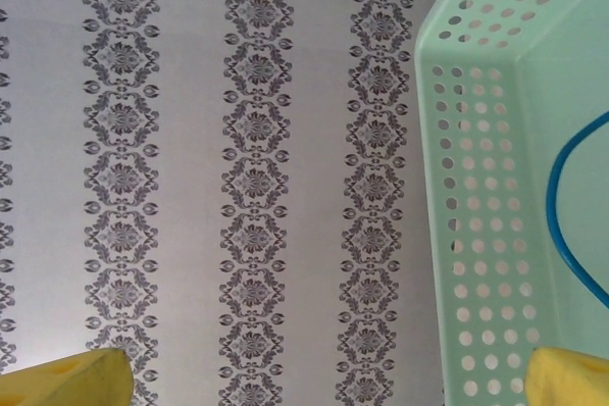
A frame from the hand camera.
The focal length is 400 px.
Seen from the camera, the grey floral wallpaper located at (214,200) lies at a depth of 43 cm.
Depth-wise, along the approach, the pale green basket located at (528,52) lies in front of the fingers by 25 cm.
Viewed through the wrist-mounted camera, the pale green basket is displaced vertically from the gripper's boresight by 5 cm up.
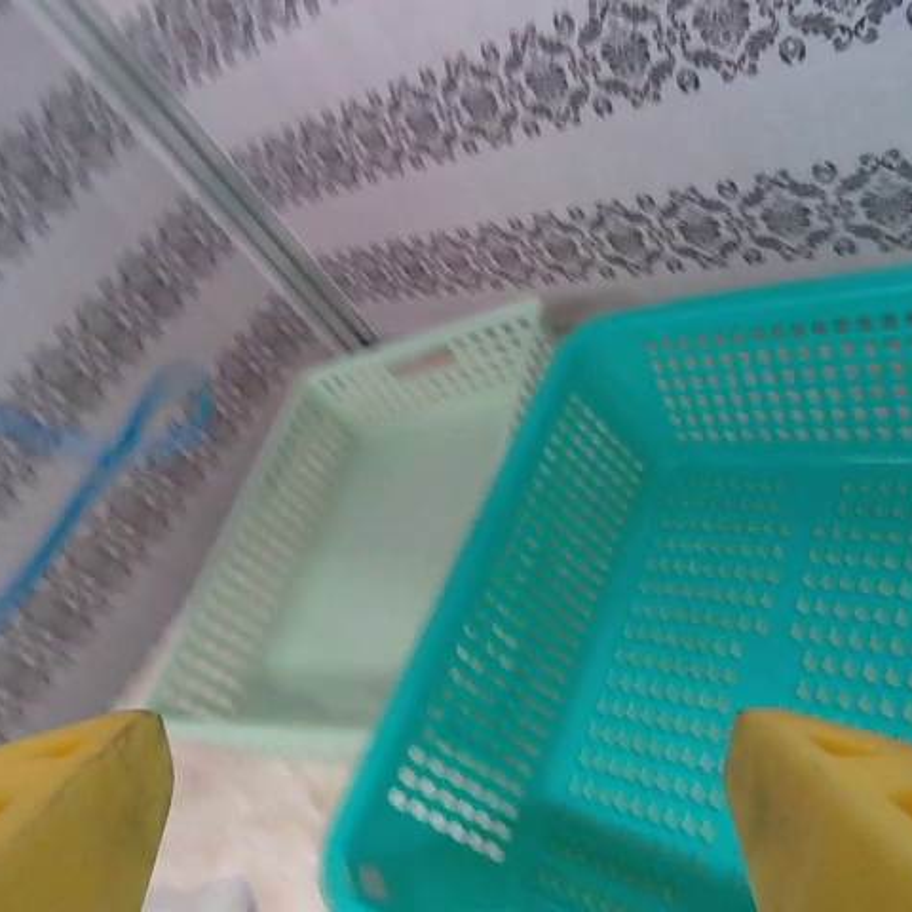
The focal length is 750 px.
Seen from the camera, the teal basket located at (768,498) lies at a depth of 43 cm.
